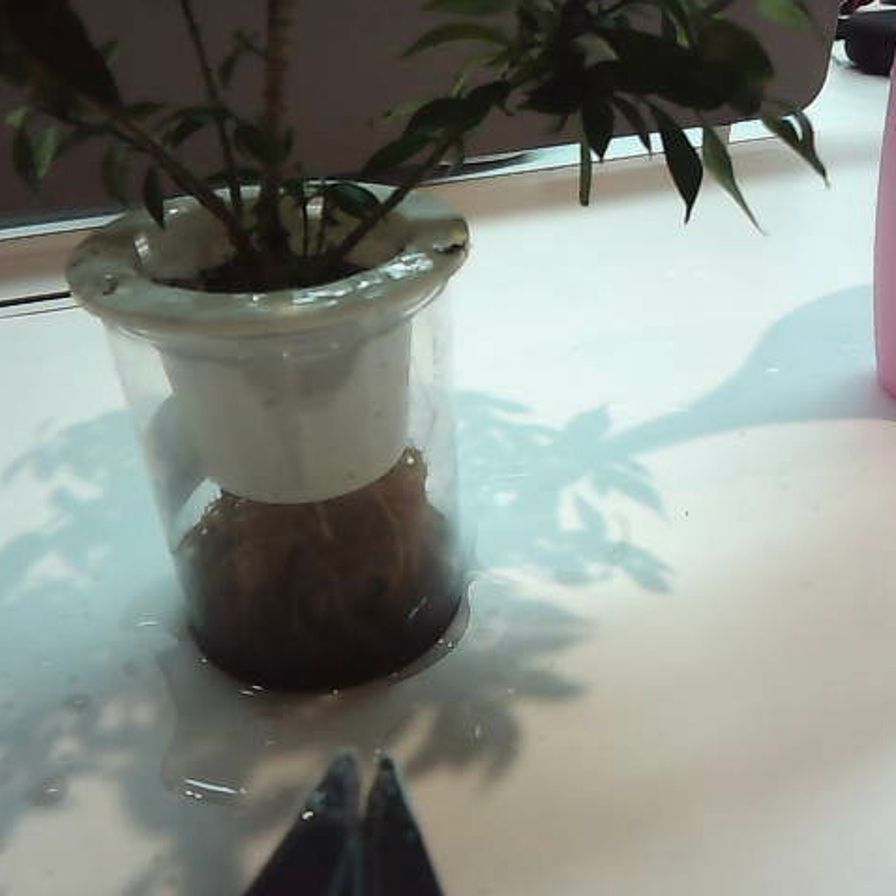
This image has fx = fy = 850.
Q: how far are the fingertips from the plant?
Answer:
Roughly 168 mm
